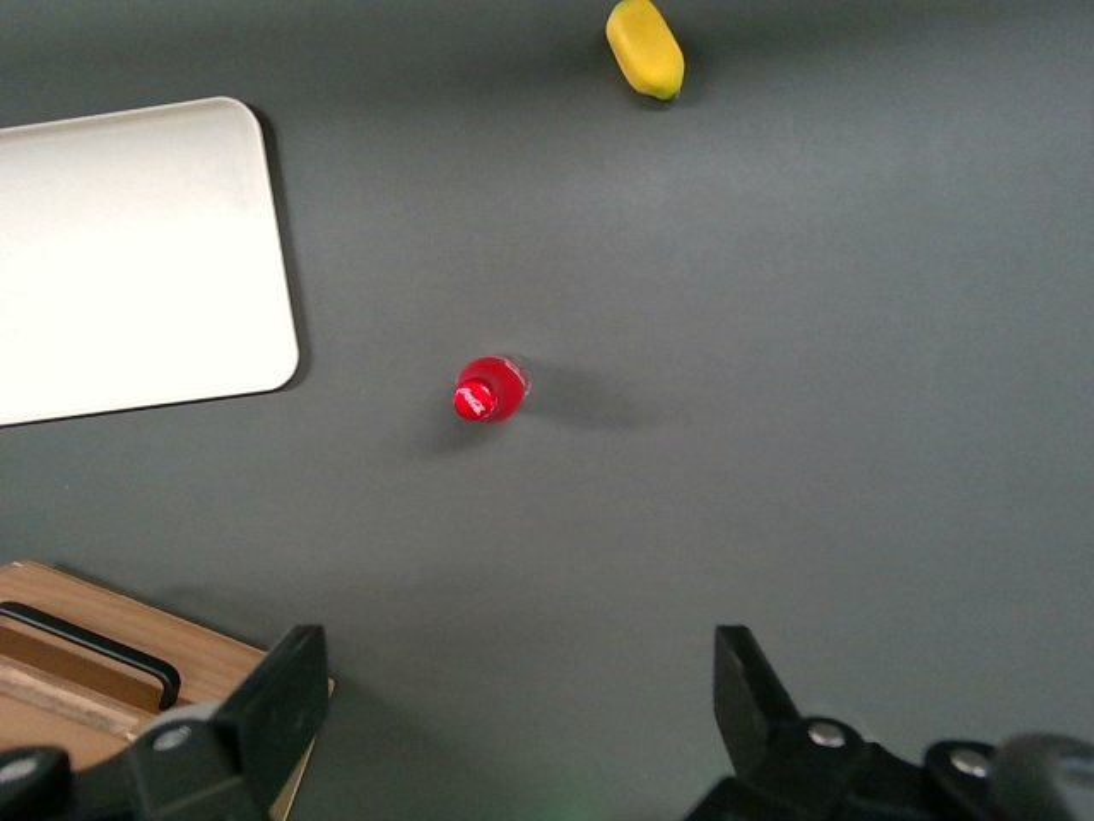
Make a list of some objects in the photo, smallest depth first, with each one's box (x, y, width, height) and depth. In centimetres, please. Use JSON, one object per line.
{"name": "red bottle", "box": [453, 356, 77, 66], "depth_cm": 46.9}
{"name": "wooden box", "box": [0, 561, 308, 260], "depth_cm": 51.6}
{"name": "yellow mango", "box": [605, 0, 79, 101], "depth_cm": 53.9}
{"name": "white tray", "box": [0, 97, 297, 327], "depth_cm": 61.5}

